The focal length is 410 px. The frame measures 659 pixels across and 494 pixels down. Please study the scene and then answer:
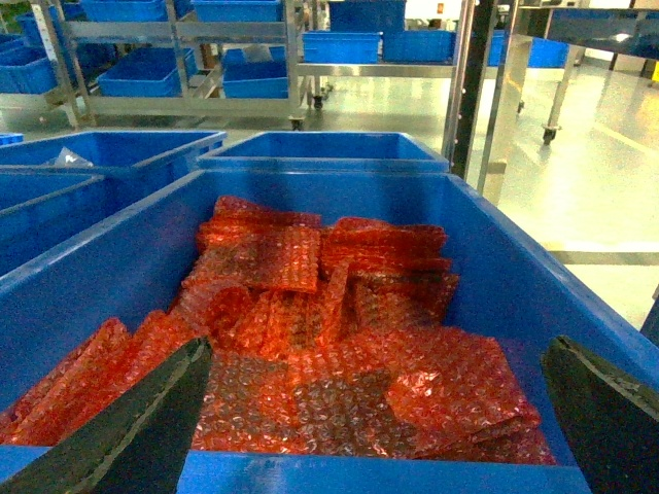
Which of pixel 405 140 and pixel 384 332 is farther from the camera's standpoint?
pixel 405 140

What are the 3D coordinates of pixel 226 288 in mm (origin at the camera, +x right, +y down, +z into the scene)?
(-96, 29, 358)

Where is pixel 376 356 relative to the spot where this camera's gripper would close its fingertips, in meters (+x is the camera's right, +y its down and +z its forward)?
(0.019, 0.047, 0.184)

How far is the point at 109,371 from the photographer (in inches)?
9.93

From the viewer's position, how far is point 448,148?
0.820 metres

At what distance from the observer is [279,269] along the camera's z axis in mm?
424

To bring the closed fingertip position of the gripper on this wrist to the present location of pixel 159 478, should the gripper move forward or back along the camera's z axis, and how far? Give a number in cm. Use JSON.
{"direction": "back", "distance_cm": 2.5}

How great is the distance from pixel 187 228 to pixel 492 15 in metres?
0.616

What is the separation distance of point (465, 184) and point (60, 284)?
42.1 cm

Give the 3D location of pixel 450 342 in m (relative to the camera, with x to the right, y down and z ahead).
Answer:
(0.082, 0.062, 0.294)

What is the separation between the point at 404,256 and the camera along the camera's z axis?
0.470 m

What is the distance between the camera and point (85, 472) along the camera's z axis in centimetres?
5.9

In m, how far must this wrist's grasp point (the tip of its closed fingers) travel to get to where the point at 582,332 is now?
0.170

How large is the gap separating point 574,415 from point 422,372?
178mm

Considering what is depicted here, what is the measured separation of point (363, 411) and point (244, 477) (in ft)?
0.437

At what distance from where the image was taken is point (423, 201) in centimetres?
55.9

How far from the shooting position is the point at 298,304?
0.389 m

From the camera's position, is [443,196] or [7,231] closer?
[7,231]

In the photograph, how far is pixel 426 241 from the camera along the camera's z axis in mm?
477

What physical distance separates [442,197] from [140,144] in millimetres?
771

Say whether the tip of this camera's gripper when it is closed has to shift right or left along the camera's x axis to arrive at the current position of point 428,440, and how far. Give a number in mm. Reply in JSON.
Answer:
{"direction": "right", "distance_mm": 42}

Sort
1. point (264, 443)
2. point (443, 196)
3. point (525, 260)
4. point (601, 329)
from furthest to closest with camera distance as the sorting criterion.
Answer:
point (443, 196)
point (525, 260)
point (264, 443)
point (601, 329)

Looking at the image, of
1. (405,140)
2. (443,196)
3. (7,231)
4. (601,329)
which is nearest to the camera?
(601,329)

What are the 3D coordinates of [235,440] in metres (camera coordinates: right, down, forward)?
(-0.056, 0.103, 0.228)

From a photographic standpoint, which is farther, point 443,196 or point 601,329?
point 443,196

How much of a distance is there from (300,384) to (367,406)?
0.049 metres

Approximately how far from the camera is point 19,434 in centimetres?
21.2
